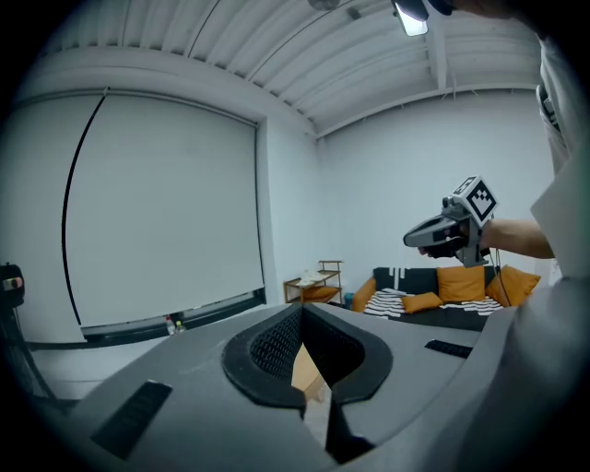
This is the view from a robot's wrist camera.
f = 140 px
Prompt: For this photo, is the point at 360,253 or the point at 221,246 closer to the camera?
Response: the point at 221,246

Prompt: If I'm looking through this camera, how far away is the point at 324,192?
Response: 2.07 m

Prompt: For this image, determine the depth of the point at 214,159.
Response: 1.10 m

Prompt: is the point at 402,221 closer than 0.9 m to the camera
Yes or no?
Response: no

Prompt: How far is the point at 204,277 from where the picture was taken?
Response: 1.01 m

